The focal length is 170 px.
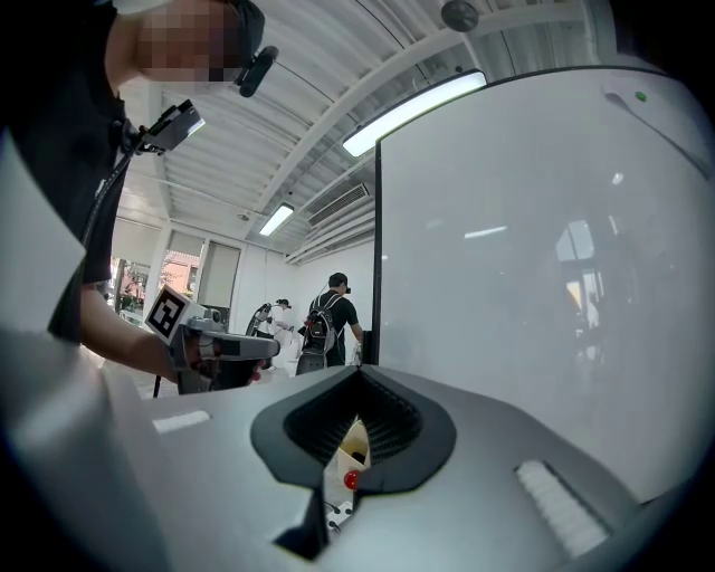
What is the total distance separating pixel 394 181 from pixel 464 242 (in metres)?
0.232

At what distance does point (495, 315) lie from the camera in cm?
19.6

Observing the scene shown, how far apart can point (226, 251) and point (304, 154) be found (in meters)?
3.309

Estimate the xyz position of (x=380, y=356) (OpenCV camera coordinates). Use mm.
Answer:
(39, 147, 313)

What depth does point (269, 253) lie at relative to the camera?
4048mm

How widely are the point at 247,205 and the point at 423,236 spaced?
3201 mm

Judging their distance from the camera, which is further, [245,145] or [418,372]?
[245,145]

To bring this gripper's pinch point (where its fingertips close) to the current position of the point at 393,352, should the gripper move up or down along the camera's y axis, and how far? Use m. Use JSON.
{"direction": "down", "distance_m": 0.078}

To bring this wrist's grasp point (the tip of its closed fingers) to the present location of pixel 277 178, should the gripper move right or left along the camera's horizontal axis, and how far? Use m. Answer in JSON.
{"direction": "left", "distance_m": 0.980}

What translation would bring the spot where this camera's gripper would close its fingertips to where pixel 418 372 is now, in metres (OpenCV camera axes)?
(0.106, 0.101, 0.151)

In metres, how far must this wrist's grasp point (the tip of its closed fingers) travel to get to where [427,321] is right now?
0.199

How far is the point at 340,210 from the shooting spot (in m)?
2.237

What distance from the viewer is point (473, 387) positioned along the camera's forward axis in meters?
0.195

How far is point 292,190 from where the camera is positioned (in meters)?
2.161

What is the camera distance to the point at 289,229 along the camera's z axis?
3.264m

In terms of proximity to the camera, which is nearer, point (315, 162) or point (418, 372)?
point (418, 372)

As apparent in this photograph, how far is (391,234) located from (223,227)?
4261 millimetres

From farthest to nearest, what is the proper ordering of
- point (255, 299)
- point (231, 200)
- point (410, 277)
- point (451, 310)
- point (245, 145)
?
point (255, 299) → point (231, 200) → point (245, 145) → point (410, 277) → point (451, 310)

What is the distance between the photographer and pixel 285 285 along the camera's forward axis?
166.78 inches

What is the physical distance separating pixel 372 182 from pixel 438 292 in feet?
7.135

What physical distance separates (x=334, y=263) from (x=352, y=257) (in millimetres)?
505

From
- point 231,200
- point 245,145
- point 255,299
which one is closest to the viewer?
point 245,145

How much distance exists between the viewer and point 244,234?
10.296 feet

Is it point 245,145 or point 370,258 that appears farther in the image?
point 370,258

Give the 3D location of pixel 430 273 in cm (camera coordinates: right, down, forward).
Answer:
(12.1, -1.5, 27.6)

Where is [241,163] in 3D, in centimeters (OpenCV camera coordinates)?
(-148.5, -148.6, 159.2)

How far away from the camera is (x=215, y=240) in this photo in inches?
120.12
